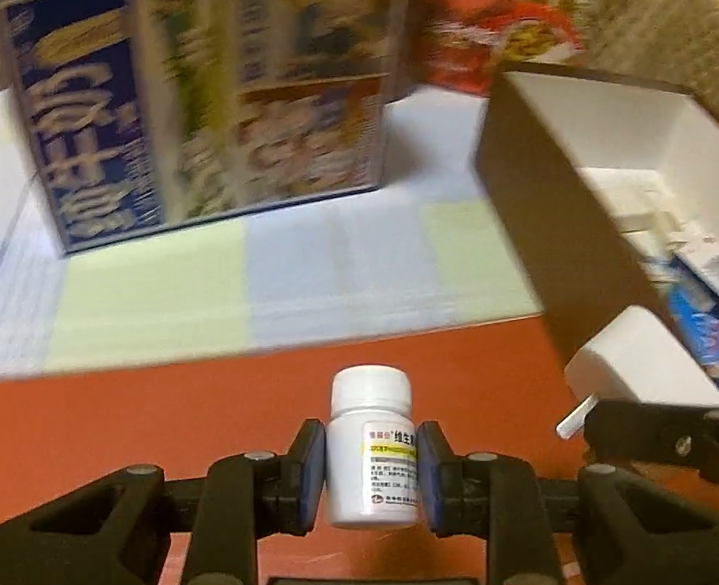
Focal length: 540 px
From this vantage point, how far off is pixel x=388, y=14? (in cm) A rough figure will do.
35
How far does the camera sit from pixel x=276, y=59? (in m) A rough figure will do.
0.34
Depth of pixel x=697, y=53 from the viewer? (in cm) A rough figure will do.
69
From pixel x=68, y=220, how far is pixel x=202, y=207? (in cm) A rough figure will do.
11
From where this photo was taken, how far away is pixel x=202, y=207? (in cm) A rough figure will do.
41
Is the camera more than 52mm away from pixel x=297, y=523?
Yep.
